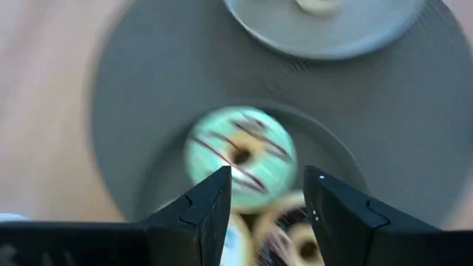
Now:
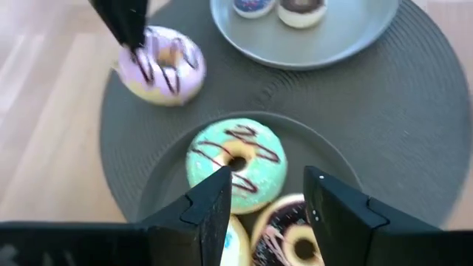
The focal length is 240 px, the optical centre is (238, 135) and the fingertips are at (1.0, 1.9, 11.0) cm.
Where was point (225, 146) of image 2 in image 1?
[230, 139]
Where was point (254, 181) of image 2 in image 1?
[259, 177]
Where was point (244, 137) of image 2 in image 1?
[251, 130]
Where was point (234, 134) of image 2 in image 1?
[241, 126]
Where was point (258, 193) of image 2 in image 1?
[263, 190]
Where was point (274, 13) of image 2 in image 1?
out of view
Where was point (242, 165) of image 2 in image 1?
[247, 160]
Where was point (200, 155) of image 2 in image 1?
[203, 147]
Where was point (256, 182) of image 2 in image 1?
[261, 179]
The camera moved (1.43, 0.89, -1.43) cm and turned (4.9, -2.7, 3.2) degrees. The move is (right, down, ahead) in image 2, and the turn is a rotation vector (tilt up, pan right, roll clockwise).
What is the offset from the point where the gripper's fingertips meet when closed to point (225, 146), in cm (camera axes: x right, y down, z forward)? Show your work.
In image 1: (230, 139)
Lens distortion: small
With the camera's turn undone = (230, 139) rotated by (-4.9, 2.7, -3.2) degrees = (242, 160)
Disparity in x = 242 − 225 = 17 px
Pixels from centre = 242 − 238 = 4 px
Depth = (focal length × move right − pixels from centre × move ahead) / disparity = (240 × 1.43 − 4 × (-1.43)) / 17 = (343.2 − (-5.72)) / 17 = 348.92 / 17 = 20.5 cm
Right of the camera = (x − centre x) × depth / focal length = (225 − 238) × 20.5 / 240 = -1.1 cm
Down from the camera = (y − centre y) × depth / focal length = (146 − 135) × 20.5 / 240 = 0.9 cm
Offset = (right, down, depth) − fingertips = (-1.1, 0.9, 20.5) − (1.0, 1.9, 11.0) = (-2.1, -1.0, 9.5) cm
Would the fingertips close on that exact spot? no
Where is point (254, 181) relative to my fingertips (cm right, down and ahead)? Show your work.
In image 1: (259, 177)
Lens distortion: small
With the camera's turn undone = (259, 177) rotated by (-4.9, 2.7, -3.2) degrees = (274, 197)
Disparity in x = 274 − 254 = 20 px
Pixels from centre = 274 − 238 = 36 px
Depth = (focal length × move right − pixels from centre × move ahead) / disparity = (240 × 1.43 − 36 × (-1.43)) / 20 = (343.2 − (-51.48)) / 20 = 394.68 / 20 = 19.7 cm
Right of the camera = (x − centre x) × depth / focal length = (254 − 238) × 19.7 / 240 = 1.3 cm
Down from the camera = (y − centre y) × depth / focal length = (181 − 135) × 19.7 / 240 = 3.8 cm
Offset = (right, down, depth) − fingertips = (1.3, 3.8, 19.7) − (1.0, 1.9, 11.0) = (0.3, 1.9, 8.7) cm
Would the fingertips close on that exact spot? no
